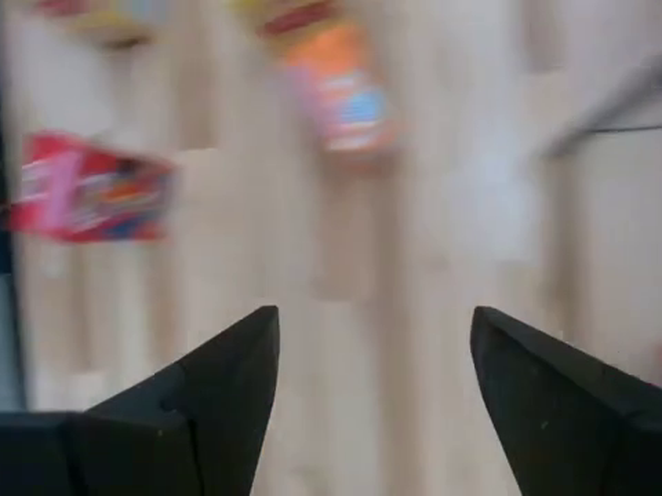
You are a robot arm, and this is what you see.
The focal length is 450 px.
**Question:** Quick one: depth of pixel (510, 207) (inches)?
**Answer:** Maybe 14.3 inches.

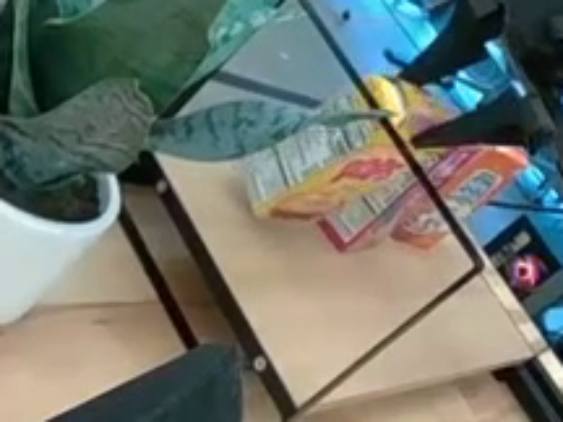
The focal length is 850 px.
**Question:** Quick one: depth of pixel (74, 399) (inches)?
**Answer:** Maybe 17.0 inches.

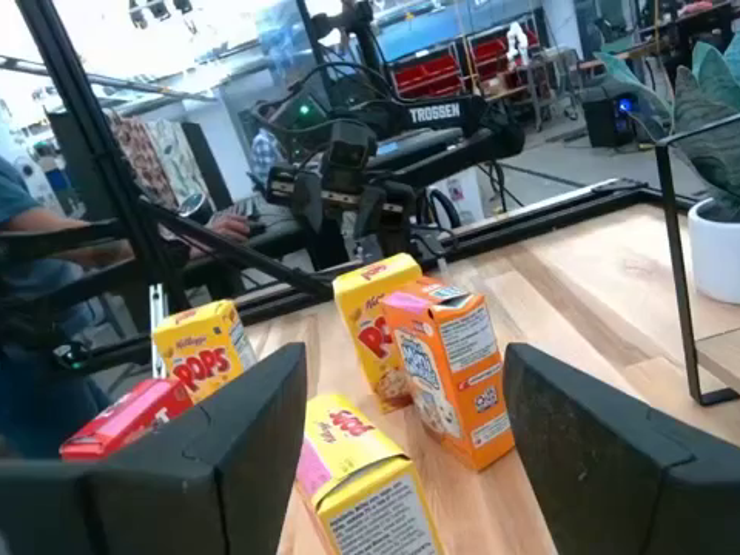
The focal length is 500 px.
**Question:** Quick one: depth of pixel (706, 326) (inches)?
**Answer:** Maybe 16.1 inches.

